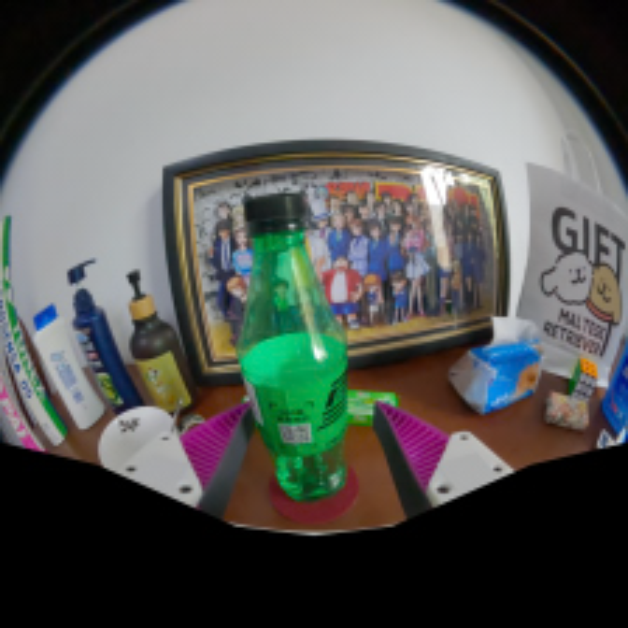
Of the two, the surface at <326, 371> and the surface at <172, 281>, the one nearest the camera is the surface at <326, 371>.
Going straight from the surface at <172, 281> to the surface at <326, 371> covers 0.295 metres.
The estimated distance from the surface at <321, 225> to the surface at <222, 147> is 0.224 metres.
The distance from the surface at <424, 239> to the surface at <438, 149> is 0.221 metres.
